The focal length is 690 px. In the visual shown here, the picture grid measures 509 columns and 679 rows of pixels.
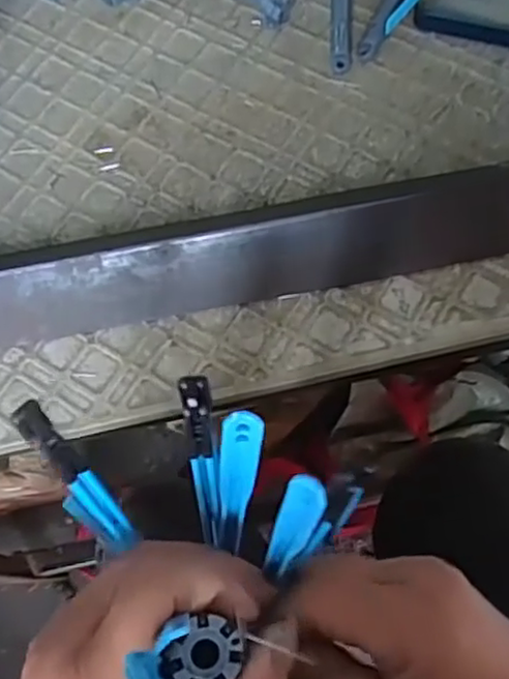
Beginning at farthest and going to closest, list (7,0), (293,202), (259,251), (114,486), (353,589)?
(114,486), (7,0), (293,202), (259,251), (353,589)

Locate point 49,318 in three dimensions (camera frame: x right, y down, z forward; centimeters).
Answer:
(-9.2, -0.9, 31.8)

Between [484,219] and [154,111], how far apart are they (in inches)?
6.98

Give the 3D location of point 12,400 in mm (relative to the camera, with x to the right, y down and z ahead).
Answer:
(-108, 27, 316)

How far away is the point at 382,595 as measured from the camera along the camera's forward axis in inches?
8.88

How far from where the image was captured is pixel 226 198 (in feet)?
1.126

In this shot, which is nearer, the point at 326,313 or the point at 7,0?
the point at 326,313

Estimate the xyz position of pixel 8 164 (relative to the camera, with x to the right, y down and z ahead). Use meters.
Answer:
(-0.124, -0.089, 0.360)

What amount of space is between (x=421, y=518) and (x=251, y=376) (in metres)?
0.281

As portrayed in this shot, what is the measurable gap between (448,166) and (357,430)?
0.664 meters

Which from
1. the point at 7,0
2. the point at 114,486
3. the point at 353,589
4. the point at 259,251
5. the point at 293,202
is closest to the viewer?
the point at 353,589

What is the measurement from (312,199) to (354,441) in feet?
2.220

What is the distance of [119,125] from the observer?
36.4 centimetres

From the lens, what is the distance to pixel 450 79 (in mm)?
357

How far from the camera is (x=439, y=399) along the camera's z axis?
0.923m

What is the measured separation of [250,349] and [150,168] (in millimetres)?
111

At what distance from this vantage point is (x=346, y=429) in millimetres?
974

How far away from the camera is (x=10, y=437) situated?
12.30 inches

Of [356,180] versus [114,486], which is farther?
[114,486]

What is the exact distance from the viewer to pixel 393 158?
342 millimetres

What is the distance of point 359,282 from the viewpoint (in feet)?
1.053

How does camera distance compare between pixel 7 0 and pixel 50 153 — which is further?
pixel 7 0

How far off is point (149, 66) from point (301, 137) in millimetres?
94
